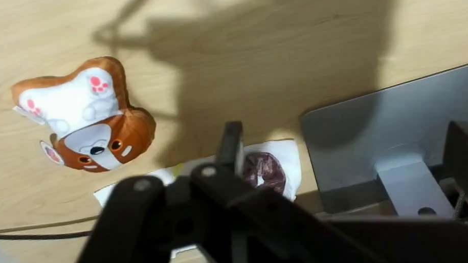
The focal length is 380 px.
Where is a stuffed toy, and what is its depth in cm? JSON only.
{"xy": [87, 118], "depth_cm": 37.5}
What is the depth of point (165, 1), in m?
0.38
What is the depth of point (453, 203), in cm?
53.7
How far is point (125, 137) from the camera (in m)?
0.41
